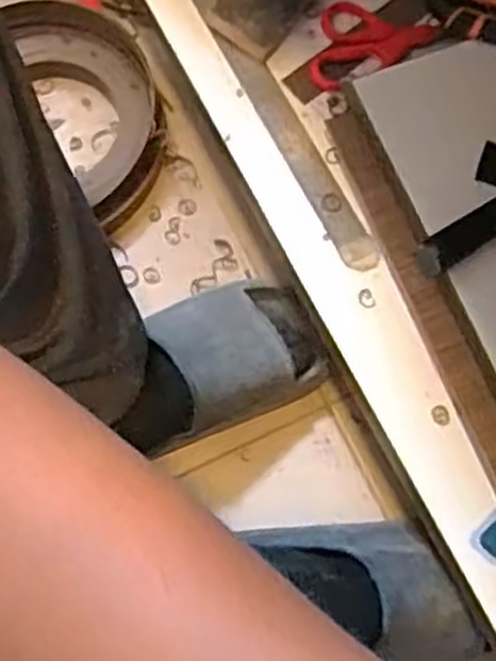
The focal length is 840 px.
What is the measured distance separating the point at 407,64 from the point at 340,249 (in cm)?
14.4

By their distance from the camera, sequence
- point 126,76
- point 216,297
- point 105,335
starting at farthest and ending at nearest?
point 126,76
point 216,297
point 105,335

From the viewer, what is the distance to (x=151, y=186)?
2.590 ft

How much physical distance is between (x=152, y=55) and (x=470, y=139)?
0.38m

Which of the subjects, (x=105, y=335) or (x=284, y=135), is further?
(x=284, y=135)

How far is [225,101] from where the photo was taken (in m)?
0.67

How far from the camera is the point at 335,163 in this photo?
25.84 inches

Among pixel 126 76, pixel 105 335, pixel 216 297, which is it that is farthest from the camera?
pixel 126 76

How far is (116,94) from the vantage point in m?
0.79

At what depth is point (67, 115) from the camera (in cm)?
82.7

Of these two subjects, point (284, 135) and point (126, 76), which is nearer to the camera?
point (284, 135)

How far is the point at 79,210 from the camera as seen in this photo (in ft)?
1.62

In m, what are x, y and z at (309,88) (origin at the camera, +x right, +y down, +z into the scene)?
(0.047, -0.193, 0.679)

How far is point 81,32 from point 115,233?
0.20 metres

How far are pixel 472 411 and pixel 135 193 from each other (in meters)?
0.36

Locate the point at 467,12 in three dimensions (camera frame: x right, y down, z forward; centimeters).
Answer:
(16.0, -23.5, 63.9)

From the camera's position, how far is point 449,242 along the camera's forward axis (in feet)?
1.93

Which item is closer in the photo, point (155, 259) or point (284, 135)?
point (284, 135)

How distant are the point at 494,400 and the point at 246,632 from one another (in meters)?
0.42

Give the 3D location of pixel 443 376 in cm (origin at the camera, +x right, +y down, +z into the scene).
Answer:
(13.5, 3.2, 59.8)

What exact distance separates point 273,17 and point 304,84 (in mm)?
57

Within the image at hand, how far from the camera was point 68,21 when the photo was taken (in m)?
0.80

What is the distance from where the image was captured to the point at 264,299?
2.355ft
